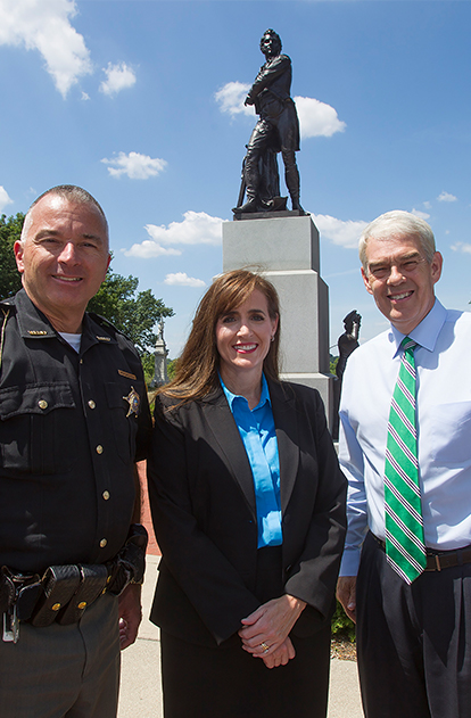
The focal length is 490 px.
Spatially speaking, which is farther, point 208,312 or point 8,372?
point 208,312

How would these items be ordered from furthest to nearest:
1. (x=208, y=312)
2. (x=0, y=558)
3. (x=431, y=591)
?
(x=208, y=312), (x=431, y=591), (x=0, y=558)

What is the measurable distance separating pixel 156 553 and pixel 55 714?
3888 mm

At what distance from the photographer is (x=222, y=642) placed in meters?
1.74

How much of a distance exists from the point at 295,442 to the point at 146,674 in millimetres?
2038

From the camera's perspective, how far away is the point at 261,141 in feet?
26.0

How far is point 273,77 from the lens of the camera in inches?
304

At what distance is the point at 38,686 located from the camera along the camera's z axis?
151 cm

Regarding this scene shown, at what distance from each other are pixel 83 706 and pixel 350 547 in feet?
4.05

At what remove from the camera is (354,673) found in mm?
2969

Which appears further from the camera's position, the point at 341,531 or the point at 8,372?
the point at 341,531

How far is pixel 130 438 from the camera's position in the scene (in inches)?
74.2

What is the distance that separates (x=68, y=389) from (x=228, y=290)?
0.81 m

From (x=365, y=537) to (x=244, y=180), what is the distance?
7.04 m

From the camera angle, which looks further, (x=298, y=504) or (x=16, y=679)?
(x=298, y=504)

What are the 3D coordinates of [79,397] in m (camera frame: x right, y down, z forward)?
(-0.55, 0.14, 1.71)

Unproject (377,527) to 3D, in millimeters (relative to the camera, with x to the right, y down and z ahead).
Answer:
(584, 694, 2004)

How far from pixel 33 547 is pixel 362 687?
1.47m

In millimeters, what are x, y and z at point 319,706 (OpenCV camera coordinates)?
(324, 1343, 1882)

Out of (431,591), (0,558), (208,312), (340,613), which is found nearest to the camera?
(0,558)

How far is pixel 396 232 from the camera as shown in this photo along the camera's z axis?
2020 millimetres

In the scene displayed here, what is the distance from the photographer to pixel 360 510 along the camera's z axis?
228cm

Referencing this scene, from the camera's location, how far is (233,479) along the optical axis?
1872mm
